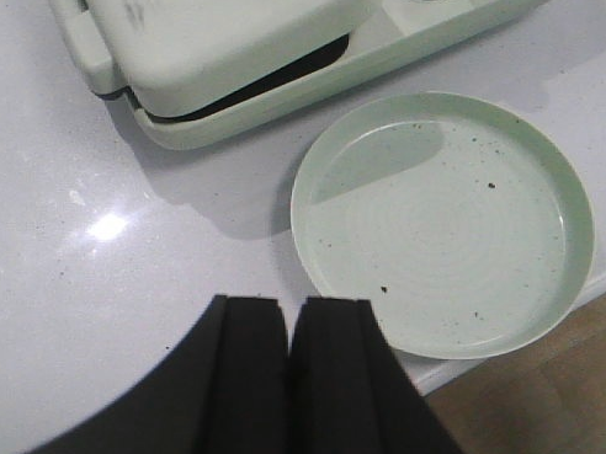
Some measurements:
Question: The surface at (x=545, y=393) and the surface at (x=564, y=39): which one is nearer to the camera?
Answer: The surface at (x=564, y=39).

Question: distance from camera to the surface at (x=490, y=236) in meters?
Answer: 0.383 m.

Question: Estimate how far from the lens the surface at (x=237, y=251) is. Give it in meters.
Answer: 0.388 m.

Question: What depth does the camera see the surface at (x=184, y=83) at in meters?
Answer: 0.333 m.

